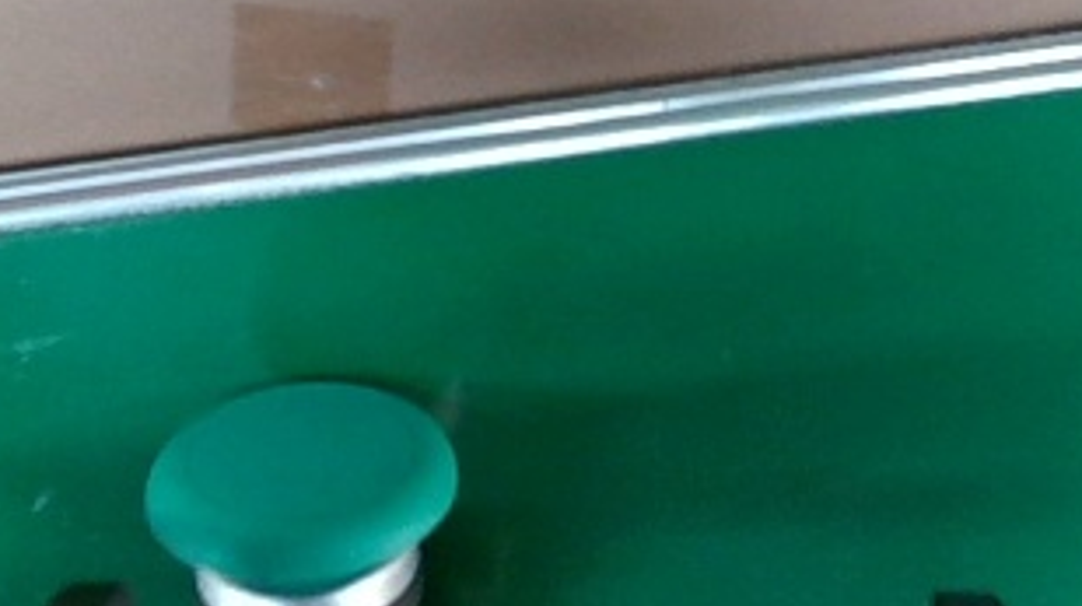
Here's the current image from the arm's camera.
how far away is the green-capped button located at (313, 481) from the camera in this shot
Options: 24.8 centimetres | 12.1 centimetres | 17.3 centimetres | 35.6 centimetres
17.3 centimetres

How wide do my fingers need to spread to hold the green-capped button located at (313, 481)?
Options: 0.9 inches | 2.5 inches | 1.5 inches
1.5 inches

